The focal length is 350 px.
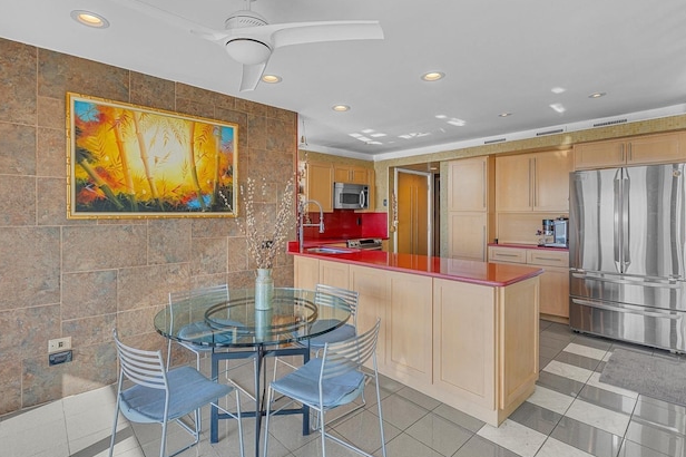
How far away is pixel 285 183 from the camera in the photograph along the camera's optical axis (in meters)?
3.83

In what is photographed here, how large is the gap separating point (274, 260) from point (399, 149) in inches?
128

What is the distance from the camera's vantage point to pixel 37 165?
2398 mm

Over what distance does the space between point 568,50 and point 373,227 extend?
4328 millimetres

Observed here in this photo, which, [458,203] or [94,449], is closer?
[94,449]

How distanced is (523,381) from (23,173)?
3765mm

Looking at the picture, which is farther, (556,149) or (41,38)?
(556,149)

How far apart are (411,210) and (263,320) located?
5.05 m

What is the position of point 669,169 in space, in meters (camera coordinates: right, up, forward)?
(3.22, 0.57, 3.49)

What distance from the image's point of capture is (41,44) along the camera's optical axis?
2351 mm

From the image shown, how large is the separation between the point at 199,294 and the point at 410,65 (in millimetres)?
2428

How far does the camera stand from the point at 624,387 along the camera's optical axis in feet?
9.10

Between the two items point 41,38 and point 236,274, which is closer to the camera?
point 41,38

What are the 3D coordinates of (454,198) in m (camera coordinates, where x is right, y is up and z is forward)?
(1.73, 0.46, 5.45)

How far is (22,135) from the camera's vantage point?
7.69ft

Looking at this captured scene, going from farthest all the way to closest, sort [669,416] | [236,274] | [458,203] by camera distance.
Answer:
[458,203] > [236,274] > [669,416]

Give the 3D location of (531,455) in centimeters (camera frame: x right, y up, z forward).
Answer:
(106, -128, 198)

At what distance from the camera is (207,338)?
1.79 m

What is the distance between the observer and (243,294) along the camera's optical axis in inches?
107

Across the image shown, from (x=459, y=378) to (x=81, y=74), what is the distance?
3516 mm

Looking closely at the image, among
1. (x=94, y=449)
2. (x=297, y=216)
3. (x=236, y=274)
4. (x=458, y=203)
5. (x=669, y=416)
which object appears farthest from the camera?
(x=458, y=203)

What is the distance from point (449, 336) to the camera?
2.46 meters

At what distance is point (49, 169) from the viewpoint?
2444 mm
